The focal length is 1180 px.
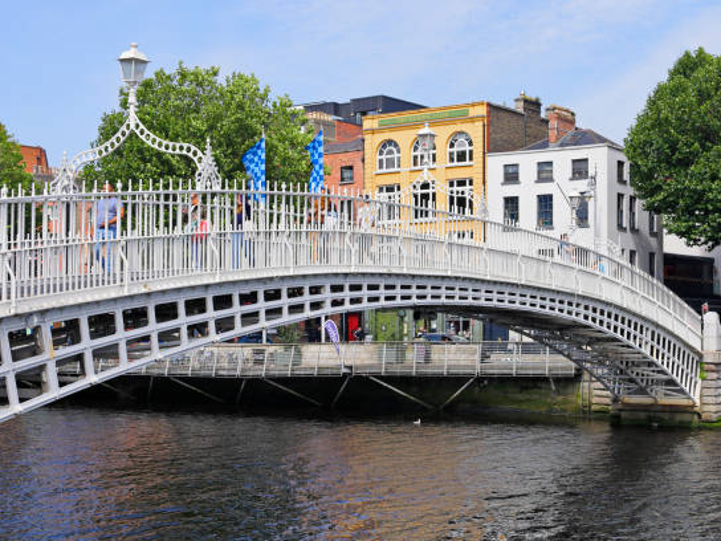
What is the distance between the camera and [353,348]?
1864 inches

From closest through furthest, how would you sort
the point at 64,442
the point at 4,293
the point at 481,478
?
the point at 4,293, the point at 481,478, the point at 64,442

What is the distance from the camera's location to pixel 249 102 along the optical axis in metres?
52.7

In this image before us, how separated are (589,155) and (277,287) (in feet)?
126

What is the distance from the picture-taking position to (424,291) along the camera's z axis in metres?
28.9

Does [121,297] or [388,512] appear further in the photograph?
[388,512]

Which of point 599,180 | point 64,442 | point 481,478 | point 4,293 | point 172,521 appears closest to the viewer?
point 4,293

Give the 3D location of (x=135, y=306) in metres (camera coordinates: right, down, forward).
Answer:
(-3.95, 0.64, 20.75)

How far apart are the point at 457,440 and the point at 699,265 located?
3414 cm

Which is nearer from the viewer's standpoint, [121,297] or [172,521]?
[121,297]

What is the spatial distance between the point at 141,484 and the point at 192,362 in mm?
19791

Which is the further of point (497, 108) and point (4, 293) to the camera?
point (497, 108)

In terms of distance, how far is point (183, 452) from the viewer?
35.3 m

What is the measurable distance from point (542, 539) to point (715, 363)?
18.2 metres

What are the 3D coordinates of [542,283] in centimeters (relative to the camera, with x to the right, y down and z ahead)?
(513, 35, 3304)

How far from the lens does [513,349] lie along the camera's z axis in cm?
4522

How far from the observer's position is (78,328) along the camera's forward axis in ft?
66.6

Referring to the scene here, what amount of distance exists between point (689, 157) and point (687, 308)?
1239cm

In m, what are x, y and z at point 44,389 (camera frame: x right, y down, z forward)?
(-5.23, 1.96, 19.51)

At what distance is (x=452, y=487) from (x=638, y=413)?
14.4m

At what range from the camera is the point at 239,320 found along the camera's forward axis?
23.1m

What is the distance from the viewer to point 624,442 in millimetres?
37189

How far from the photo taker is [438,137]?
63.9 m
